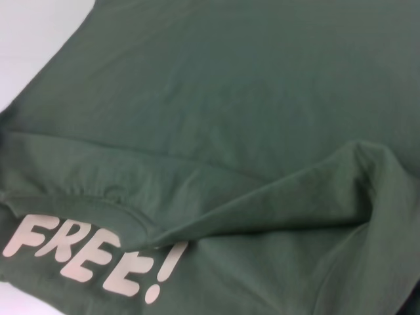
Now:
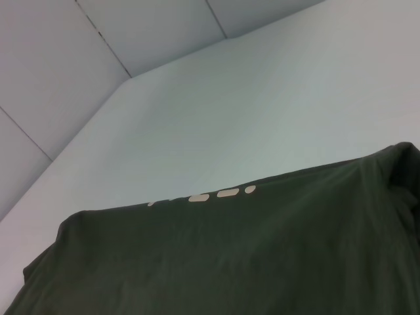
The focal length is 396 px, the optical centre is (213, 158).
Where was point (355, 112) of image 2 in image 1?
out of view
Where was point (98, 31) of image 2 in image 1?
out of view
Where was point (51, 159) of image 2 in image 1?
out of view
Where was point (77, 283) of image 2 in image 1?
[56, 127]
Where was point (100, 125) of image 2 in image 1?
out of view
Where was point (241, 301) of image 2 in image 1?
[254, 174]
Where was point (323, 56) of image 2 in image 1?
out of view
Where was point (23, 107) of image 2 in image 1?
out of view
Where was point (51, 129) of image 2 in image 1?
out of view
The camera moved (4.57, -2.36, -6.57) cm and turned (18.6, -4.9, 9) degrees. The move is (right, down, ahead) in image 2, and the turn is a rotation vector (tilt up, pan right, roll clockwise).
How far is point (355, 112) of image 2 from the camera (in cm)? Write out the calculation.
In image 1: out of view, so can't triangulate
Depth: about 50.0 cm
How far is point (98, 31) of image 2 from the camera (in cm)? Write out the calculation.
In image 1: out of view, so can't triangulate
Depth: about 117.7 cm
